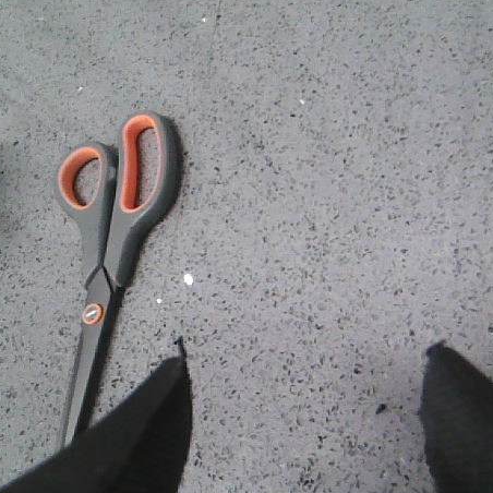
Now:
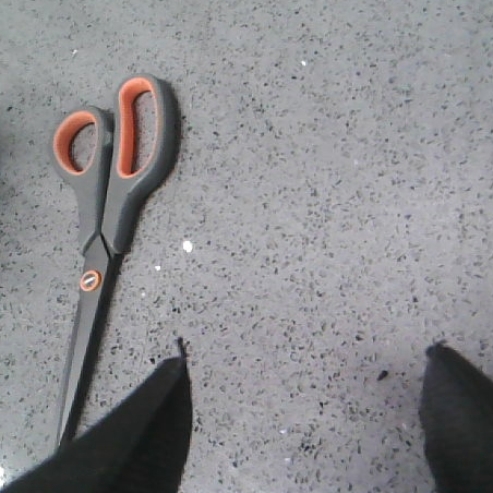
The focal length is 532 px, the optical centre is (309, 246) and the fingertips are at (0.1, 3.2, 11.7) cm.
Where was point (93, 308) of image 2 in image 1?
[94, 340]
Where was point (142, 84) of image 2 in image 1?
[145, 121]
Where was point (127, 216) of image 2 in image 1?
[130, 250]
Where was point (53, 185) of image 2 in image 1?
[57, 219]
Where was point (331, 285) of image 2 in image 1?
[329, 318]
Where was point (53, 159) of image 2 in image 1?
[58, 193]
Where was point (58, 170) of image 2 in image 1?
[62, 204]
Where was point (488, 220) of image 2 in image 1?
[482, 255]
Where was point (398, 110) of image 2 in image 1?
[393, 148]
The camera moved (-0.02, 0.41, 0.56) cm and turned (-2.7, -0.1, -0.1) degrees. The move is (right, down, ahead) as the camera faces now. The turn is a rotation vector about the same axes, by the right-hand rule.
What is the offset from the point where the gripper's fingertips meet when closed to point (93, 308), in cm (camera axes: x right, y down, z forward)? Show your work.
In image 1: (94, 340)
Lens distortion: small
Without the rotation = (94, 340) rotated by (2.7, 0.1, 0.1) degrees = (96, 314)
Disparity in y = 314 - 308 = 6 px, too small to triangulate
Depth by eye ≈ 25.9 cm
Right of the camera = (x - centre x) × depth / focal length = (93 - 309) × 25.9 / 532 = -10.5 cm
Down from the camera = (y - centre y) × depth / focal length = (308 - 246) × 25.9 / 532 = 3.0 cm
From the fingertips = (right, down, depth) - fingertips = (-10.5, 3.0, 25.9) - (0.1, 3.2, 11.7) = (-10.6, -0.2, 14.2) cm
Between the fingers? no
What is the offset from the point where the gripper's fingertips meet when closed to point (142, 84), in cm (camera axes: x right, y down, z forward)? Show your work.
In image 1: (145, 121)
Lens distortion: small
Without the rotation = (145, 121) rotated by (2.7, 0.1, 0.1) degrees = (144, 94)
Disparity in y = 94 - 84 = 10 px
Pixels from centre = 94 - 246 = -152 px
Depth = (focal length × move down - pixels from centre × move ahead) / disparity = (532 × 0.41 - (-152) × 0.56) / 10 = (218.12 - (-85.12)) / 10 = 303.24 / 10 = 30.3 cm
Right of the camera ≈ -9.4 cm
Down from the camera ≈ -9.1 cm
From the fingertips = (right, down, depth) - fingertips = (-9.4, -9.1, 30.3) - (0.1, 3.2, 11.7) = (-9.5, -12.3, 18.6) cm
Between the fingers? no
